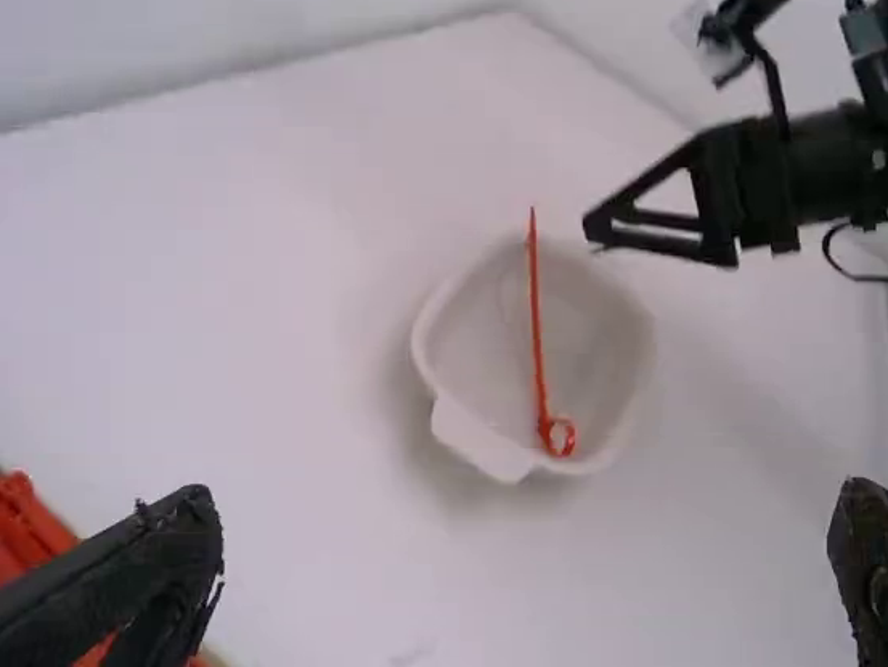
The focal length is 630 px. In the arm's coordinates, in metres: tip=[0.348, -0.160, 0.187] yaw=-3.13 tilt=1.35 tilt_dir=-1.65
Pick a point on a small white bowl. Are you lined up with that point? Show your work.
Small white bowl: at (461, 360)
Where the gripper would land, going straight down: below the picture
Offset right in the picture ≈ 0.043 m
Offset up in the picture ≈ 0.234 m
Picture right, in the arm's axes = (cos(yaw), sin(yaw)) = (cos(-3.13), sin(-3.13)) = (-1.000, -0.012)
Picture up, in the arm's axes = (-sin(yaw), cos(yaw)) = (0.012, -1.000)
Move = offset right * picture right + offset up * picture up = 0.043 * (-1.000, -0.012) + 0.234 * (0.012, -1.000) = (-0.040, -0.235) m
Goal = tip + move = (0.348, -0.160) + (-0.040, -0.235) = (0.308, -0.395) m
Length of the move = sqrt((-0.040)^2 + (-0.235)^2) = 0.238 m
Lined up (within 0.02 m)? 0.238 >= 0.02, so no
